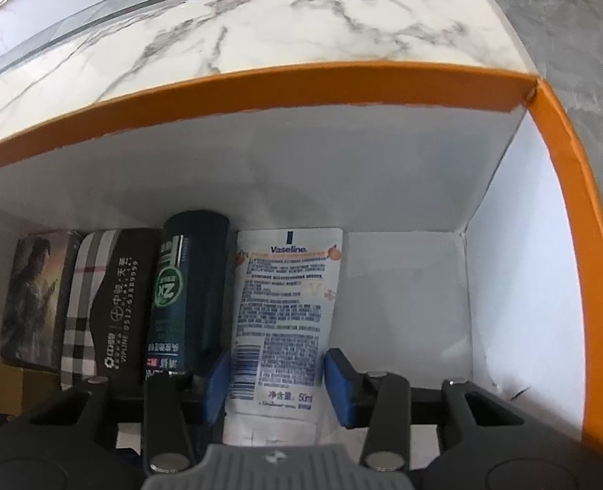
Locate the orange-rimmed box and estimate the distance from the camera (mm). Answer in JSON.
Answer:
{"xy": [568, 145], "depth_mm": 80}

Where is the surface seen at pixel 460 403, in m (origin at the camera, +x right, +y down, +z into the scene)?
(0.039, 0.038, 0.077)

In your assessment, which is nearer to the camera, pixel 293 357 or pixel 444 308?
pixel 293 357

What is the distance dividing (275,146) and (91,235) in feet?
0.472

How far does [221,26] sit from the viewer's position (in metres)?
0.303

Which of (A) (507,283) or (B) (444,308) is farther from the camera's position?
(B) (444,308)

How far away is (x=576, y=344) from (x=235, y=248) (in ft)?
0.537

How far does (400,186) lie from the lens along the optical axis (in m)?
0.152

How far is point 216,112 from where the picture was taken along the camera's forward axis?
0.376ft

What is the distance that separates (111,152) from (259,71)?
0.241 feet

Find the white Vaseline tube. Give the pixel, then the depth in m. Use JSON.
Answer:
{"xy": [285, 302], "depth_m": 0.174}

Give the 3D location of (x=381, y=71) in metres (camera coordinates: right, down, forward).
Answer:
(0.023, -0.050, 0.096)

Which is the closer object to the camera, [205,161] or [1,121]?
[205,161]

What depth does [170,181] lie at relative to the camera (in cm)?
15.5

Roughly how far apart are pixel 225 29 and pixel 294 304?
273mm

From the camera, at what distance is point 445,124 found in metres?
0.113

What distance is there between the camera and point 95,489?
0.131 ft

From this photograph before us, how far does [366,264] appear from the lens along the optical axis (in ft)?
0.625

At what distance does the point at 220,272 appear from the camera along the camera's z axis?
0.573ft
